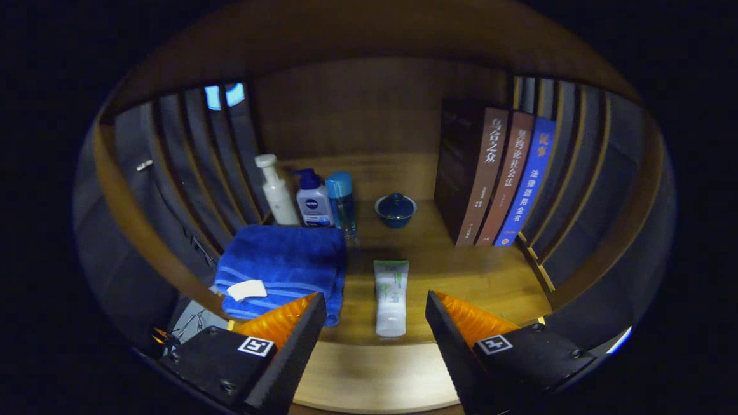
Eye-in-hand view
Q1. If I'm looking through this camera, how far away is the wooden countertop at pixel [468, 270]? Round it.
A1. Around 0.29m.

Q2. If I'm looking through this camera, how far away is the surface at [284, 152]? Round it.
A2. Depth: 0.41m.

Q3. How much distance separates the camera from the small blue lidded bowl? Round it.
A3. Maybe 0.37m.

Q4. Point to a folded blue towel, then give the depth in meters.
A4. [283, 264], 0.25m

